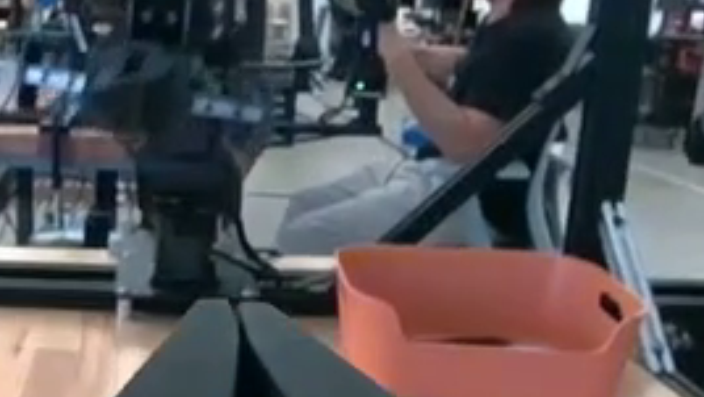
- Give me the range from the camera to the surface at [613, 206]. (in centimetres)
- 78.9 cm
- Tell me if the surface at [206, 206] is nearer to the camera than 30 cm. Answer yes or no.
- No
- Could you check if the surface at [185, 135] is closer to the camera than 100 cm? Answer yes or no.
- Yes
